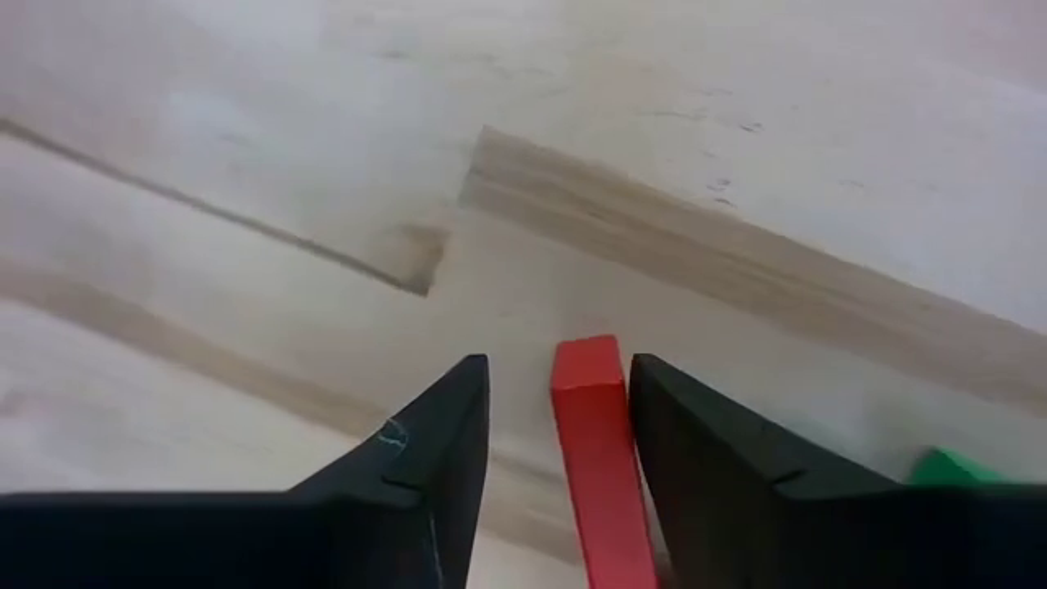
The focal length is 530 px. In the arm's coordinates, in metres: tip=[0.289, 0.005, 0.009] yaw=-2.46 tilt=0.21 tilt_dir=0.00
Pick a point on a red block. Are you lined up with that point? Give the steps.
Red block: pixel (591, 406)
Spot straight below the gripper: (572, 380)
Gap right in the image: about 0.004 m
Gap up in the image: about -0.003 m
Image right, in the arm's axes = (cos(yaw), sin(yaw)) = (cos(-2.46), sin(-2.46)) = (-0.777, -0.630)
Image up, in the arm's axes = (-sin(yaw), cos(yaw)) = (0.630, -0.777)
Move = gap right * image right + gap up * image up = 0.004 * (-0.777, -0.630) + (-0.003) * (0.630, -0.777) = (-0.005, 0.000) m
Goal = tip + move = (0.289, 0.005) + (-0.005, 0.000) = (0.284, 0.005) m
Distance to move = sqrt((-0.005)^2 + 0.000^2) = 0.005 m
Lined up (within 0.02 m)? 0.005 < 0.02, so yes
